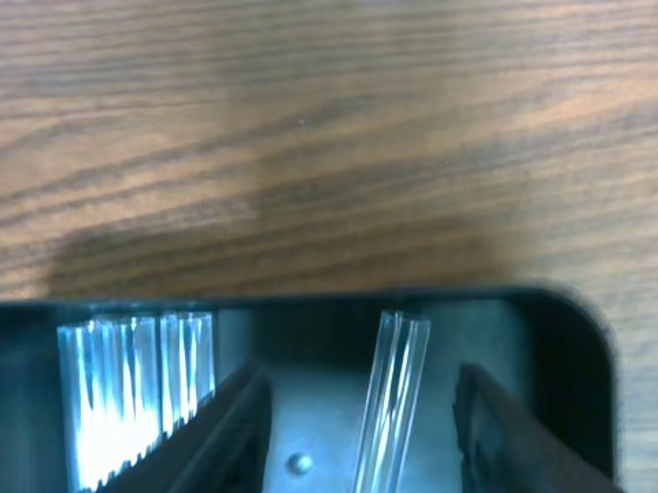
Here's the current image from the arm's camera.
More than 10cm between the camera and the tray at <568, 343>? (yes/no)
Yes.
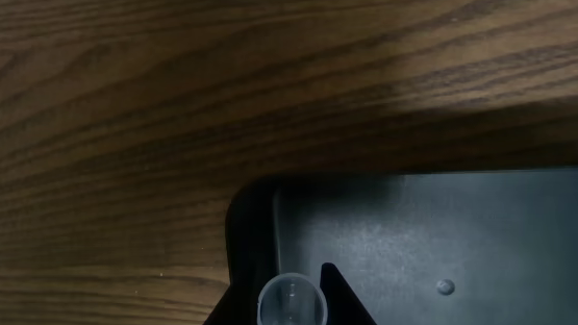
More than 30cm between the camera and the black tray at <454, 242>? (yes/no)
No.
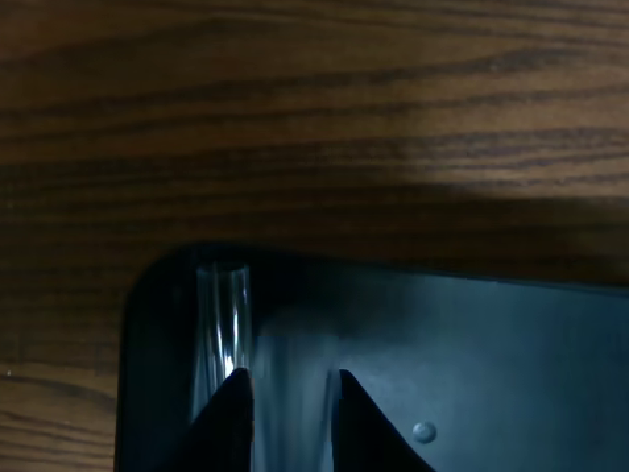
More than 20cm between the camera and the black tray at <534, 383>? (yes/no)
No.
